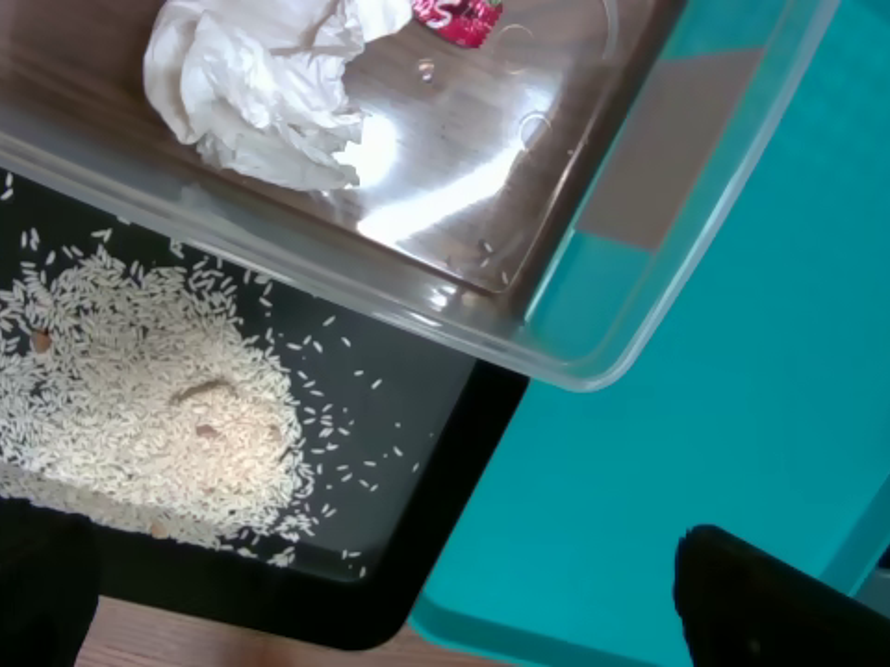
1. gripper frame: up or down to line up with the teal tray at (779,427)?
Down
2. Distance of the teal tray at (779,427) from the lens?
36.2 cm
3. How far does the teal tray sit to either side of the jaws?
Right by 23.5 cm
